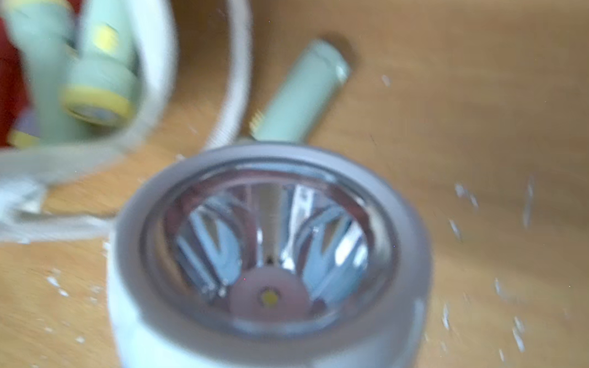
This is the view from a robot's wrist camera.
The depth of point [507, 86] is 11 in.
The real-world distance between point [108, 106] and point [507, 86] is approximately 11 in.
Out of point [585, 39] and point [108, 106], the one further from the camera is point [585, 39].
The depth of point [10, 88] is 11 in.
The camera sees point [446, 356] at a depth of 10 in.
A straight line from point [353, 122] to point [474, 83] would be 4 in long.
